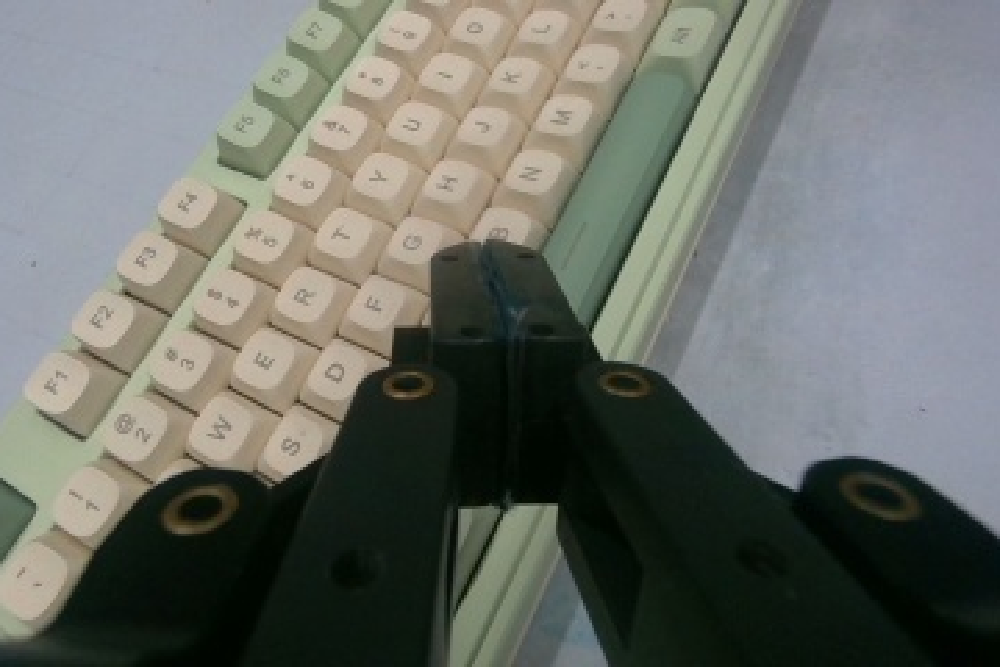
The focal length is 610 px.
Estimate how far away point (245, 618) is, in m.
0.06
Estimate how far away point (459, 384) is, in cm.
8.6
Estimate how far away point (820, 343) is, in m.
0.15
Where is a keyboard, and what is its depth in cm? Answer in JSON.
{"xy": [320, 234], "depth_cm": 15.6}
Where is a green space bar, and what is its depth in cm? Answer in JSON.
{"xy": [623, 168], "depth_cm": 14.7}
